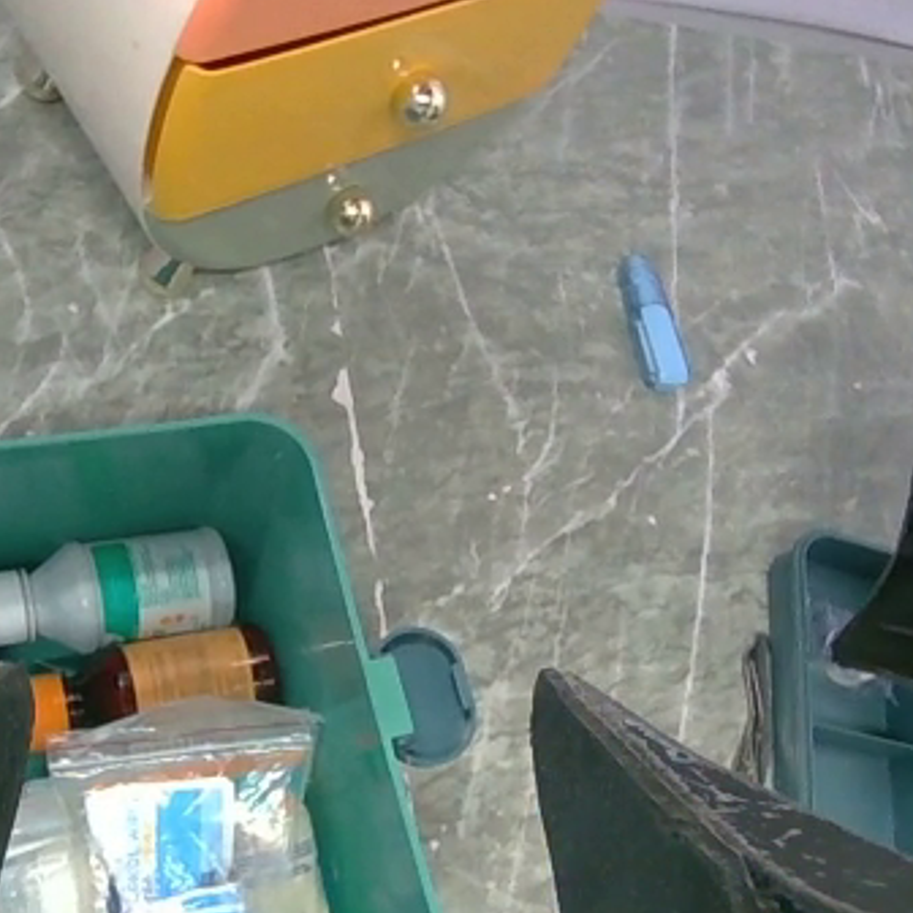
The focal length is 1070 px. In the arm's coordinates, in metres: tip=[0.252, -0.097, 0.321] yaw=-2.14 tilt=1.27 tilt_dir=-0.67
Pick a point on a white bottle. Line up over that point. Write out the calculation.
White bottle: at (139, 588)
Spot straight below the gripper: (117, 866)
Error right in the picture ≈ 0.005 m
Error up in the picture ≈ 0.110 m
Picture right, in the arm's axes = (cos(yaw), sin(yaw)) = (cos(-2.14), sin(-2.14)) = (-0.539, -0.842)
Picture up, in the arm's axes = (-sin(yaw), cos(yaw)) = (0.842, -0.539)
Move = error right × picture right + error up × picture up = 0.005 × (-0.539, -0.842) + 0.110 × (0.842, -0.539) = (0.090, -0.064) m
Target = tip + move = (0.252, -0.097) + (0.090, -0.064) = (0.342, -0.161) m
Distance to move = √(0.090² + (-0.064)²) = 0.110 m
Lined up to begin with (within 0.02 m)? 0.110 ≥ 0.02, so no
